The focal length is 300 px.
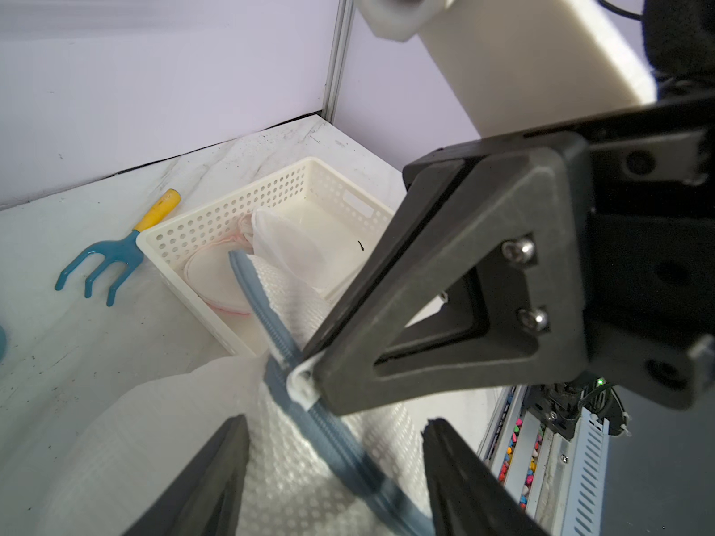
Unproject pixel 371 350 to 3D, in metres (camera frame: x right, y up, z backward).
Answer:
(0.004, -0.021, -0.082)

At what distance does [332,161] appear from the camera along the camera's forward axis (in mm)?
733

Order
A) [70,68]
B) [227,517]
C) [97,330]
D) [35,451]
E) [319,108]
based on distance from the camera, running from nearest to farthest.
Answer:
[227,517] → [35,451] → [97,330] → [70,68] → [319,108]

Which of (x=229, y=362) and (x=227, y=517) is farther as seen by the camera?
(x=229, y=362)

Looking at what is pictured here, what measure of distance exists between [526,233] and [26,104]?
23.81 inches

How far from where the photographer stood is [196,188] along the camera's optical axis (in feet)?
1.806

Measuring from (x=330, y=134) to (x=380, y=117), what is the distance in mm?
144

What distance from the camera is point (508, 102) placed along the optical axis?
3.88 inches

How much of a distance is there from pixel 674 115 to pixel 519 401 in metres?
0.480

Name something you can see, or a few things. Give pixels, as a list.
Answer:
- grey-blue zipper band (335, 440)

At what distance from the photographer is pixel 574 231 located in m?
0.081

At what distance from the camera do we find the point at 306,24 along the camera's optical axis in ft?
2.190

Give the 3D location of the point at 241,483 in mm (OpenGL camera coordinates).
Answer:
(-33, -58, -85)

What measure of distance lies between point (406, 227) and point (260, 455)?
0.079m

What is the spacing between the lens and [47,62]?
1.215ft

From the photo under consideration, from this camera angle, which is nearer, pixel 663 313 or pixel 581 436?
pixel 663 313

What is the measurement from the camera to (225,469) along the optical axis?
0.076 metres

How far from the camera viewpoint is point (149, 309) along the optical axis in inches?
15.34
